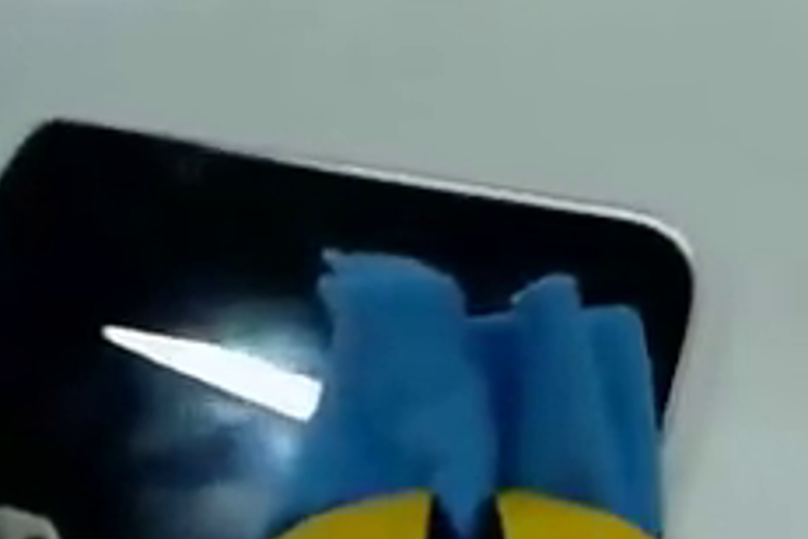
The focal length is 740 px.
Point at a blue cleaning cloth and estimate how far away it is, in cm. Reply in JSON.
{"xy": [445, 404], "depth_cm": 11.2}
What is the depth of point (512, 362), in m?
0.12
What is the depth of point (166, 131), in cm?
22.4
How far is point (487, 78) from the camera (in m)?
0.20
